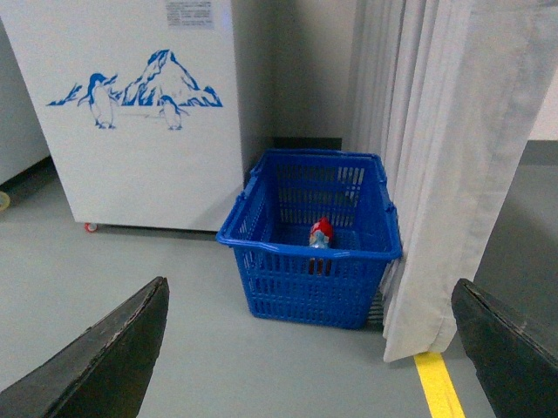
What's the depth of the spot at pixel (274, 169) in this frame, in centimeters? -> 91.3
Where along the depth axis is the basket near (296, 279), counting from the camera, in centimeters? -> 66.0
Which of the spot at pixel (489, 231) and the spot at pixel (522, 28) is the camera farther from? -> spot at pixel (489, 231)
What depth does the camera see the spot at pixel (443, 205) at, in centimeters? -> 46.0
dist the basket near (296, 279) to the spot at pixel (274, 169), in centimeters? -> 35.2
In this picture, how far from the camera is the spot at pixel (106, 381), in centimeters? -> 7.1
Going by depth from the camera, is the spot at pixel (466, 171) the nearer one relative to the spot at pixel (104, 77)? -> yes
